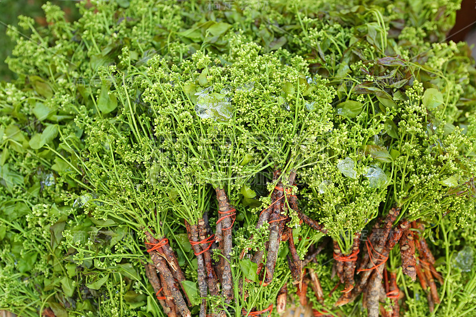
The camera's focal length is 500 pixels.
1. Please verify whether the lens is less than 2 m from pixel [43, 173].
Yep.
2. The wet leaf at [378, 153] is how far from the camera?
Roughly 0.640 m.
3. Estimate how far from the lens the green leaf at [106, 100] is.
Roughly 0.676 m.
